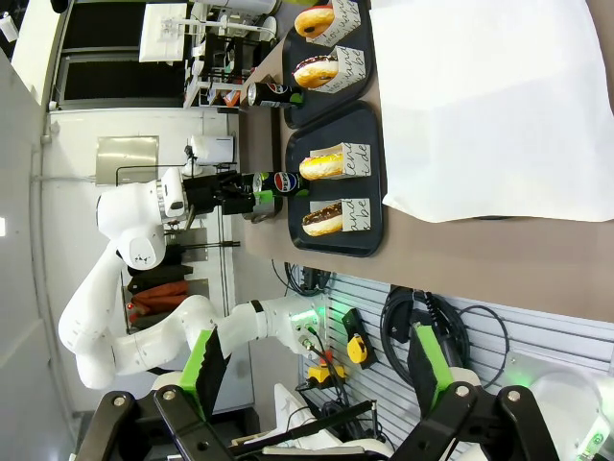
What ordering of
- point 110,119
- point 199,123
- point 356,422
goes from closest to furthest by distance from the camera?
1. point 356,422
2. point 110,119
3. point 199,123

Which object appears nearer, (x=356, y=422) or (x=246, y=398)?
(x=356, y=422)

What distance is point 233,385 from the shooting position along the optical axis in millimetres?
4771

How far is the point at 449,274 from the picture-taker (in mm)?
431

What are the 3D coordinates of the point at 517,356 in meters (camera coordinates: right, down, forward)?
(0.340, 0.193, 0.468)

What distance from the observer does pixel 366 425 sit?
2.777ft

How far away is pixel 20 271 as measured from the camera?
2.759 metres

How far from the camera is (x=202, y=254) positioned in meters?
4.914

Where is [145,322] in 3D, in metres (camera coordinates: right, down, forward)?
(-2.289, 1.194, 4.434)

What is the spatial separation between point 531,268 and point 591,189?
0.113m

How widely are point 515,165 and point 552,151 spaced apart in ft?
0.155

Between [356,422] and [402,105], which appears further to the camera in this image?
[356,422]

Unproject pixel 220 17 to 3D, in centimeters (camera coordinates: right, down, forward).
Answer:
(-100.5, -251.9, 334.6)

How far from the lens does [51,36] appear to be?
2.747 metres

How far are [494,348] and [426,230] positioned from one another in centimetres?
25.9

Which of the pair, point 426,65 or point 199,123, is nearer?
point 426,65

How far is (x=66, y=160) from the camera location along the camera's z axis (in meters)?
3.435

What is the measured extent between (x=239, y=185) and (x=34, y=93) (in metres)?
3.922

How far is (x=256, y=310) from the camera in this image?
39.89 inches

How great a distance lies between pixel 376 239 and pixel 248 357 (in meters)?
4.423

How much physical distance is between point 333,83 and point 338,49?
2.47 inches

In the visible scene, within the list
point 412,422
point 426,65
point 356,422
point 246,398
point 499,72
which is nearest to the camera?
point 499,72

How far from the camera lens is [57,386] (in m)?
3.500
